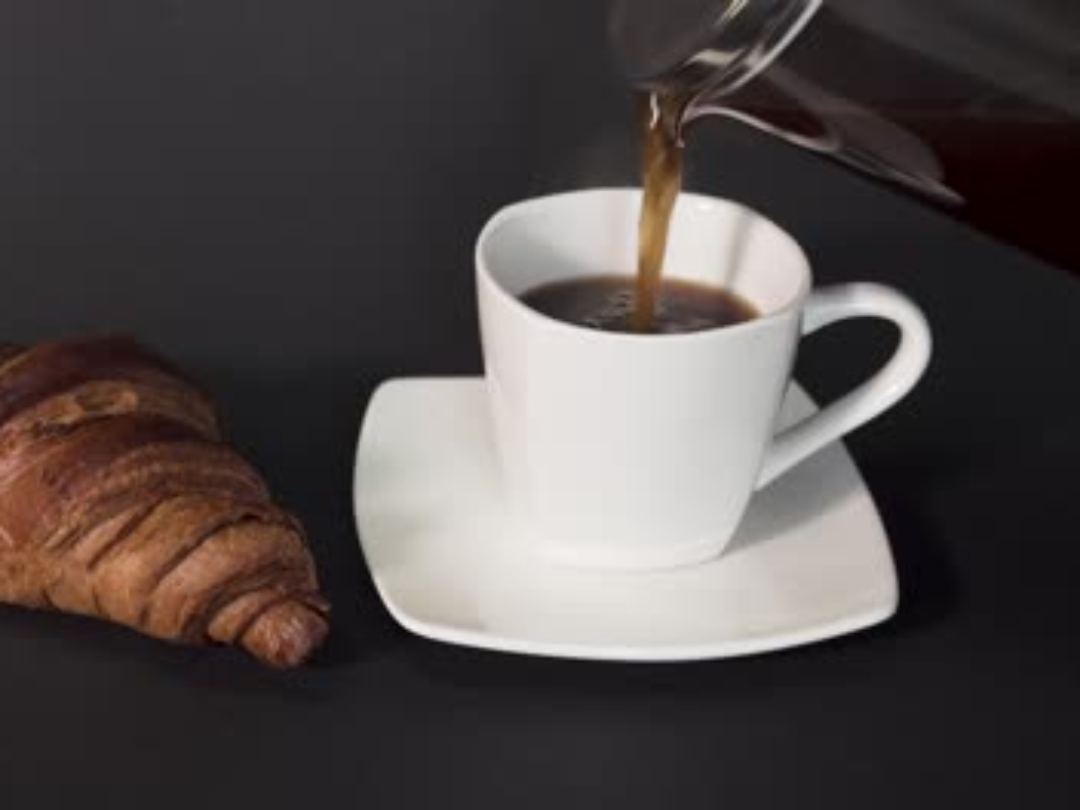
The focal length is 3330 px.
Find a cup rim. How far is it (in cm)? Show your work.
Pixel: (633, 335)
Edge pixels: (477, 256), (808, 293)
Apparent size = √((808 − 477)² + (293 − 256)²) = 333 px
Actual size ≈ 9.2 cm
Depth = focal length × actual size / apparent size = 3330 × 9.2 / 333 = 92.0 cm
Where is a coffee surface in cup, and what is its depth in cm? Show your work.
Pixel: (621, 305)
Edge pixels: (523, 299), (756, 311)
Apparent size = √((756 − 523)² + (311 − 299)²) = 233 px
Actual size ≈ 6.5 cm
Depth = focal length × actual size / apparent size = 3330 × 6.5 / 233 = 92.9 cm
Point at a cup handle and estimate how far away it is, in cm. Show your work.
Pixel: (866, 391)
Edge pixels: (762, 486), (903, 296)
Apparent size = √((903 − 762)² + (486 − 296)²) = 237 px
Actual size ≈ 6.4 cm
Depth = focal length × actual size / apparent size = 3330 × 6.4 / 237 = 89.9 cm
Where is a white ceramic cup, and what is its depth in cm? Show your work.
Pixel: (658, 394)
Edge pixels: (492, 415), (925, 320)
Apparent size = √((925 − 492)² + (415 − 320)²) = 443 px
Actual size ≈ 11.9 cm
Depth = focal length × actual size / apparent size = 3330 × 11.9 / 443 = 89.5 cm
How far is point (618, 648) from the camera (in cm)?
86.9
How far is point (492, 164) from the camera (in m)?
1.17
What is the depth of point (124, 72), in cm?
120.6
